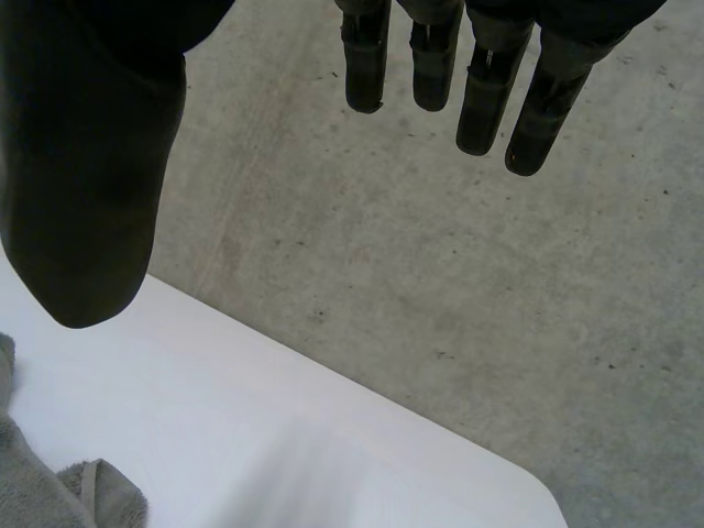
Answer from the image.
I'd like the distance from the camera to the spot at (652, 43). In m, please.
0.574
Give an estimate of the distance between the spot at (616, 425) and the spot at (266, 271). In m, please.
0.591
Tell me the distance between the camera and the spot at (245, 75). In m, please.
0.674
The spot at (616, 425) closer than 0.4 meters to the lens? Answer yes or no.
No.
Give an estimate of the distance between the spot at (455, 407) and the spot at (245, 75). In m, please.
0.620
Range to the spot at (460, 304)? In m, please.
0.666
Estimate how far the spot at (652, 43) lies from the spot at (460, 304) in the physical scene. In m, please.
0.437
